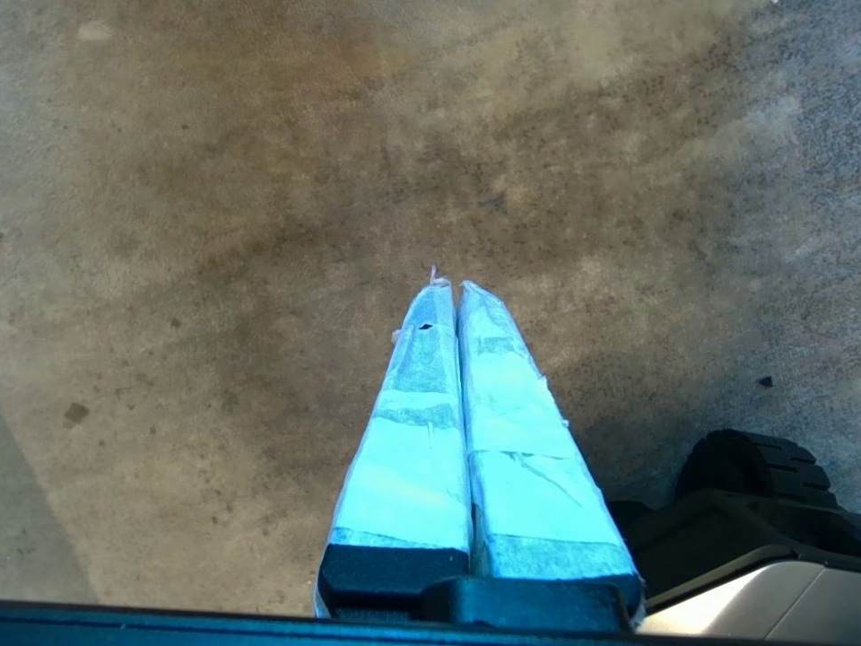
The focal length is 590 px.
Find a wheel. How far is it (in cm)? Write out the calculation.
Pixel: (743, 463)
Endpoints: (685, 462), (824, 472)
Apparent span = √((824 - 685)² + (472 - 462)²) = 139 px
Physical span ≈ 11.6 cm
Distance = focal length · physical span / apparent span = 590 · 11.6 / 139 = 49.2 cm
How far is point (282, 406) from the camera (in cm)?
55.9
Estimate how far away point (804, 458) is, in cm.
47.1
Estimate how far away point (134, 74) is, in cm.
49.0
